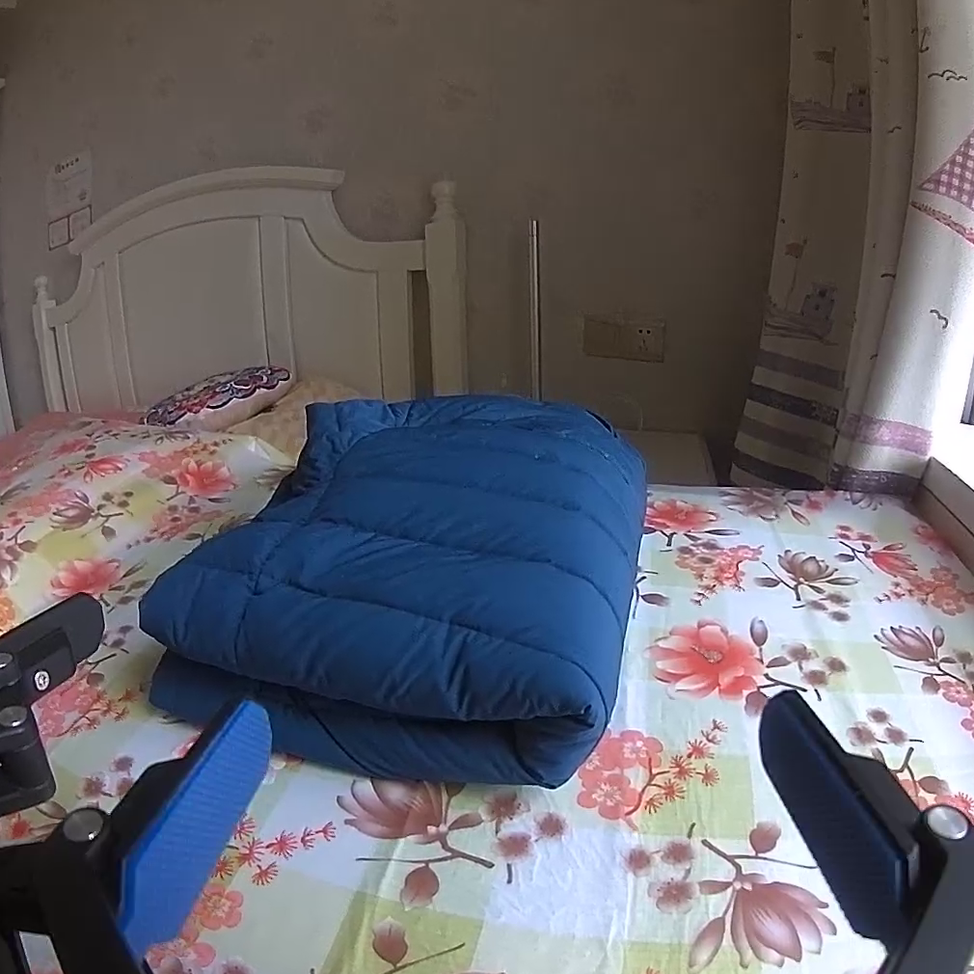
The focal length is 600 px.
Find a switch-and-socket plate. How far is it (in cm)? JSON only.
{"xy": [605, 335], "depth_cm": 115.4}
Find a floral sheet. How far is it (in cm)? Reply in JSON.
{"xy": [626, 958], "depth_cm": 18.5}
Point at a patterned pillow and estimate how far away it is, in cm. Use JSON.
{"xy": [219, 400], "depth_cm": 105.9}
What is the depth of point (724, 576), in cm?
43.5
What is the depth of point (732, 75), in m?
0.857
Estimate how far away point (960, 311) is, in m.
0.387
